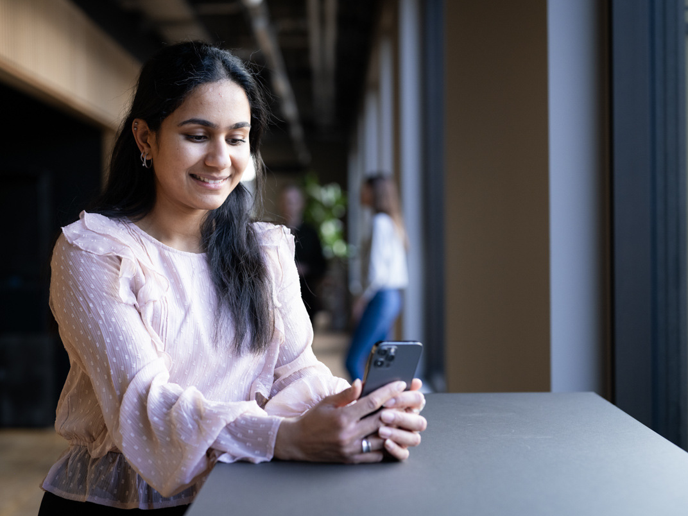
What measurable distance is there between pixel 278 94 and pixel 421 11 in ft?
14.7

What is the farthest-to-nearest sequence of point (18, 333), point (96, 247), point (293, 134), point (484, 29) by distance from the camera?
1. point (293, 134)
2. point (18, 333)
3. point (484, 29)
4. point (96, 247)

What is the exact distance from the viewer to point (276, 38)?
7.96 m

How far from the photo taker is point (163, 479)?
116 centimetres

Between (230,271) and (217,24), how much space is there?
6075mm

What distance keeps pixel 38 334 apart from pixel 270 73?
4.56m

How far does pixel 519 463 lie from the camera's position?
43.1 inches

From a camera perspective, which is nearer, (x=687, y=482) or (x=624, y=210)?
(x=687, y=482)

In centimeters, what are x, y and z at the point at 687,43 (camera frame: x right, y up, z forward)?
(82, 52, 167)

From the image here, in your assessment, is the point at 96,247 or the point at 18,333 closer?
the point at 96,247

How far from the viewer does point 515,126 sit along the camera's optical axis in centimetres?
217

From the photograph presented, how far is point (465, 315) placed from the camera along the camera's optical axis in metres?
2.86

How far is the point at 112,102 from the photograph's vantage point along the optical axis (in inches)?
217

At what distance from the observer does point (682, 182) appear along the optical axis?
170 cm

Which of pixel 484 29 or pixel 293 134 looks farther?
pixel 293 134

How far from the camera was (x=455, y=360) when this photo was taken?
310 centimetres

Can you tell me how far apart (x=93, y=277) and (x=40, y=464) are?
11.3 feet

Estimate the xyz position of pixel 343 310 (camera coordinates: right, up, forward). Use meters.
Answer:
(-0.02, -0.85, 11.38)

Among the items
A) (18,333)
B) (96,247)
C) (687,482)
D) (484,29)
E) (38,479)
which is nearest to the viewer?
(687,482)

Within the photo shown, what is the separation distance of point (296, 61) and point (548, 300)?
8.03 m

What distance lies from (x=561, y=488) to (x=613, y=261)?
990 mm

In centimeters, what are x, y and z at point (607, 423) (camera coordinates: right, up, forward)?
(50, -32, 132)

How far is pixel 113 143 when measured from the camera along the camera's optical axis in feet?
5.31
